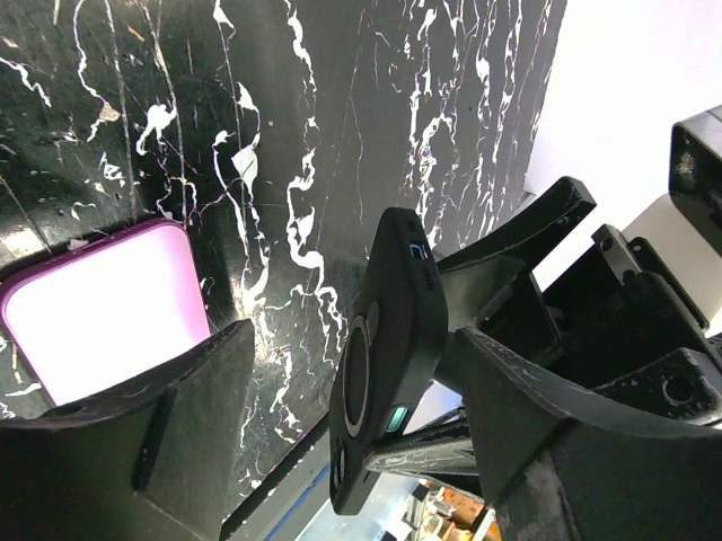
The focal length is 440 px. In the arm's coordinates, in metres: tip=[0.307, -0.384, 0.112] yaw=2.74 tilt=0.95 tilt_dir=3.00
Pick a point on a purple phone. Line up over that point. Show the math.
Purple phone: pixel (98, 315)
Where the gripper would land: (356, 331)
Error right in the image ≈ -0.046 m
Error up in the image ≈ -0.012 m, ignoring height (the point only appears above the landing spot because of the viewpoint)
Image right, in the arm's axes = (cos(yaw), sin(yaw)) = (cos(2.74), sin(2.74)) = (-0.920, 0.391)
Image up, in the arm's axes = (-sin(yaw), cos(yaw)) = (-0.391, -0.920)
Move = error right · image right + error up · image up = -0.046 · (-0.920, 0.391) + (-0.012) · (-0.391, -0.920) = (0.047, -0.007) m
Target = tip + move = (0.307, -0.384) + (0.047, -0.007) = (0.354, -0.391) m
Length of the move = √(0.047² + (-0.007)²) = 0.048 m
Lined up before moving (within 0.02 m)? 0.048 ≥ 0.02, so no
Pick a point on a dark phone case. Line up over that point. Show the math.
Dark phone case: pixel (402, 282)
Where the gripper would land: (356, 331)
Error right in the image ≈ 0.017 m
Error up in the image ≈ 0.013 m
Image right, in the arm's axes = (cos(yaw), sin(yaw)) = (cos(2.74), sin(2.74)) = (-0.920, 0.391)
Image up, in the arm's axes = (-sin(yaw), cos(yaw)) = (-0.391, -0.920)
Move = error right · image right + error up · image up = 0.017 · (-0.920, 0.391) + 0.013 · (-0.391, -0.920) = (-0.021, -0.005) m
Target = tip + move = (0.307, -0.384) + (-0.021, -0.005) = (0.286, -0.389) m
Length of the move = √((-0.021)² + (-0.005)²) = 0.022 m
Lined up before moving (within 0.02 m)? 0.022 ≥ 0.02, so no
